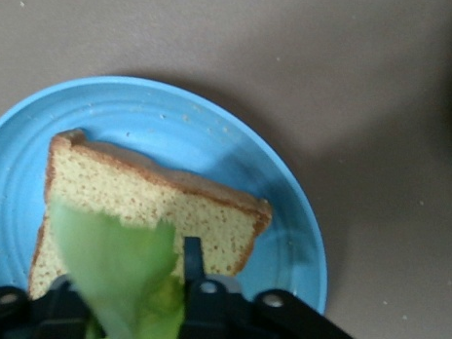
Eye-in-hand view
Query: Suppose the image is cut down the middle and the two halves trade places. Would the green lettuce leaf then sit in the left-hand half?
Result: No.
Query: Scanning this image left to right, as in English, would you reach the green lettuce leaf before or after the centre?
Result: Before.
Query: Where should a robot be, left or right of the blue plate at (152, 118), to pull it away from the side edge of the picture it's nearest?
Result: Right.
